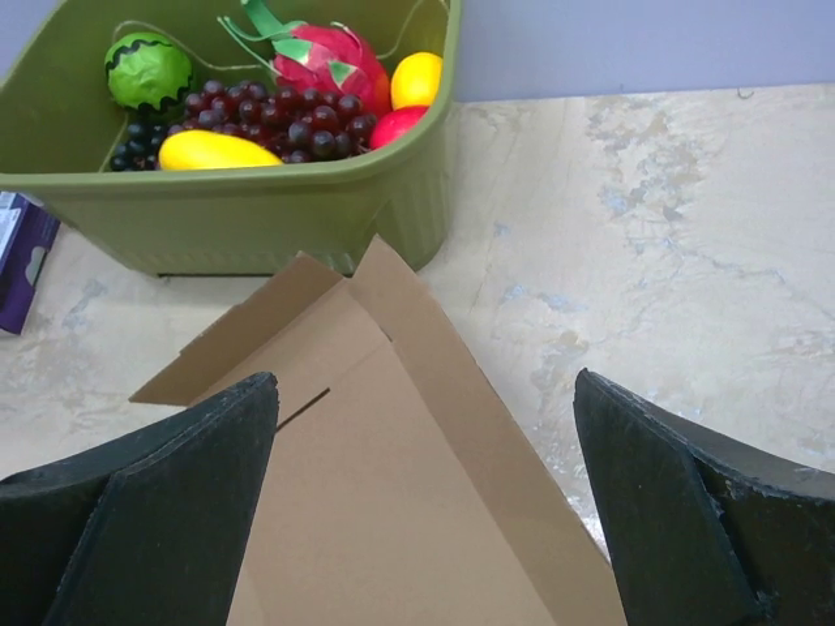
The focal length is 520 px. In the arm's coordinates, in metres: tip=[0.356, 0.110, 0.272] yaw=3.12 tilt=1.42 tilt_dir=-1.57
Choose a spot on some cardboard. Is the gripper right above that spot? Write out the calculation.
Cardboard: at (412, 509)
Going straight down, the gripper lands at: (476, 515)
Error right in the picture ≈ -0.043 m
Error up in the picture ≈ 0.007 m
Picture right, in the arm's axes = (cos(yaw), sin(yaw)) = (cos(3.12), sin(3.12)) = (-1.000, 0.022)
Picture up, in the arm's axes = (-sin(yaw), cos(yaw)) = (-0.022, -1.000)
Move = error right × picture right + error up × picture up = -0.043 × (-1.000, 0.022) + 0.007 × (-0.022, -1.000) = (0.043, -0.008) m
Target = tip + move = (0.356, 0.110) + (0.043, -0.008) = (0.399, 0.102) m
Length of the move = √(0.043² + (-0.008)²) = 0.044 m
Lined up (within 0.02 m)? 0.044 ≥ 0.02, so no
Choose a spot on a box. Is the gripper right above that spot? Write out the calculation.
Box: at (244, 221)
Going straight down, the gripper lands at: (476, 515)
Error right in the picture ≈ -0.161 m
Error up in the picture ≈ 0.204 m
Picture right, in the arm's axes = (cos(yaw), sin(yaw)) = (cos(3.12), sin(3.12)) = (-1.000, 0.022)
Picture up, in the arm's axes = (-sin(yaw), cos(yaw)) = (-0.022, -1.000)
Move = error right × picture right + error up × picture up = -0.161 × (-1.000, 0.022) + 0.204 × (-0.022, -1.000) = (0.157, -0.208) m
Target = tip + move = (0.356, 0.110) + (0.157, -0.208) = (0.513, -0.098) m
Length of the move = √(0.157² + (-0.208)²) = 0.261 m
Lined up (within 0.02 m)? 0.261 ≥ 0.02, so no
